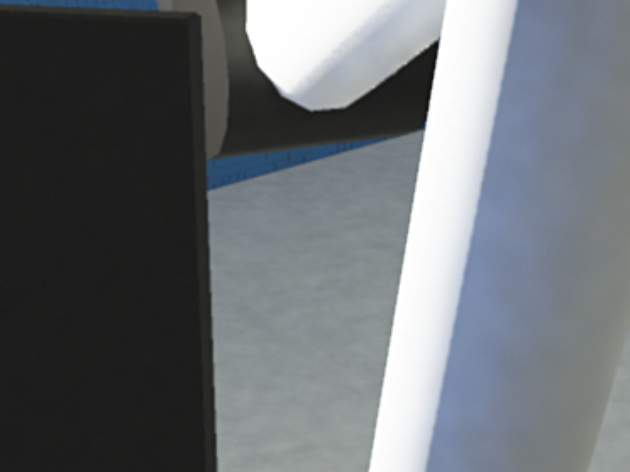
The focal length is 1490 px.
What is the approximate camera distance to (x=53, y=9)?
0.312m

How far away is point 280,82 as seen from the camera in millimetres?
736

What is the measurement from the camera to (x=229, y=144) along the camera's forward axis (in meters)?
0.765

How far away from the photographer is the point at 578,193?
457 mm

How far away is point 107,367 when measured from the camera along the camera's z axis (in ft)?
1.100

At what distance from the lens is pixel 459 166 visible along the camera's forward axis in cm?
47.1

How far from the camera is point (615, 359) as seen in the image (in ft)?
1.711

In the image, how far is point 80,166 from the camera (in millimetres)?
319

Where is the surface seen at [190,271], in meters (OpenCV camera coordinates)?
(-0.027, 0.008, 0.321)

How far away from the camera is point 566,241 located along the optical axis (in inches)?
18.41
